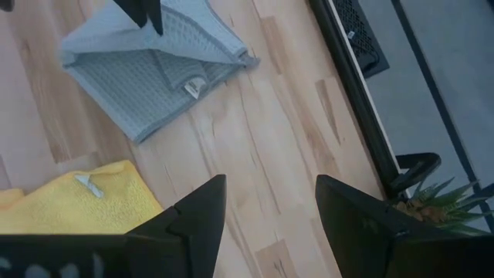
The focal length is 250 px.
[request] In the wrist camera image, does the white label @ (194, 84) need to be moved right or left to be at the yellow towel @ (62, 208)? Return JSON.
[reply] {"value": "left"}
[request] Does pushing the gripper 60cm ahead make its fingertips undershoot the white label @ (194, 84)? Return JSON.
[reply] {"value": false}
